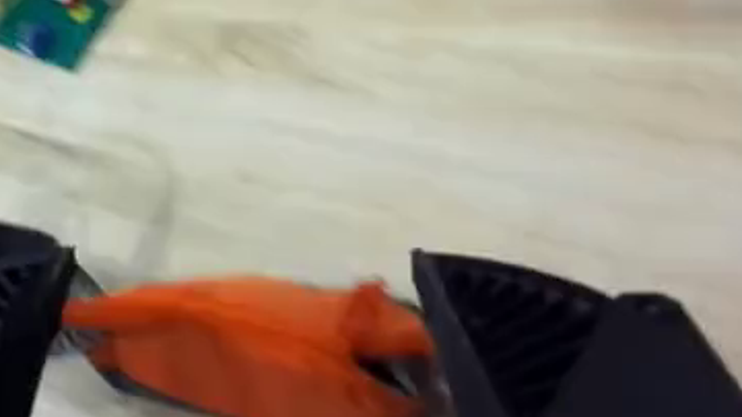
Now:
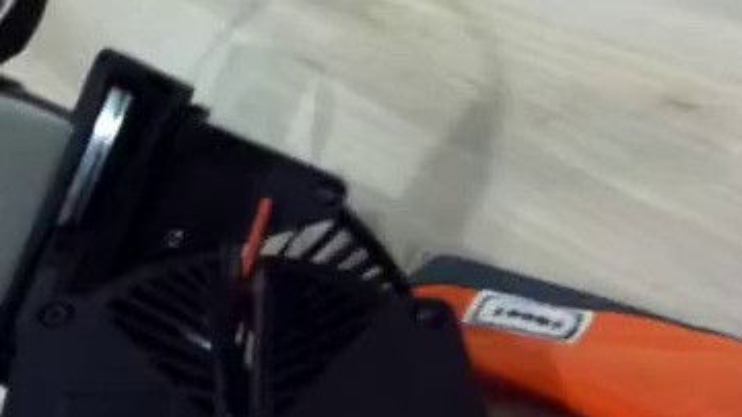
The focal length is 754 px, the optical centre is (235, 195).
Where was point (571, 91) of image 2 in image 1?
[205, 184]
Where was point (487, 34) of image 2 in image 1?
[164, 162]
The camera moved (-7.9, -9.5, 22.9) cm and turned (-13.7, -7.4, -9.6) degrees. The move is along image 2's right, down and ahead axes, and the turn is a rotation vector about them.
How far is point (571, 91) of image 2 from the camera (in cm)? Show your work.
In image 1: (205, 184)
Lens distortion: small
Corrected for the turn = (205, 184) rotated by (13.7, 7.4, 9.6) degrees = (321, 3)
Shift in x = 321 - 571 = -250 px
Pixels from centre = 321 - 235 = 86 px
Depth = (focal length * move right - pixels from centre * move ahead) / shift = (754 * (-7.9) - 86 * 22.9) / (-250) = (-5956.6 - 1969.4) / (-250) = -7926 / (-250) = 31.7 cm
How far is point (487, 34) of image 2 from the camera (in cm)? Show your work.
In image 1: (164, 162)
Lens distortion: small
Corrected for the turn = (164, 162) rotated by (13.7, 7.4, 9.6) degrees = (283, -27)
Shift in x = 283 - 487 = -204 px
Pixels from centre = 283 - 235 = 48 px
Depth = (focal length * move right - pixels from centre * move ahead) / shift = (754 * (-7.9) - 48 * 22.9) / (-204) = (-5956.6 - 1099.2) / (-204) = -7055.8 / (-204) = 34.6 cm
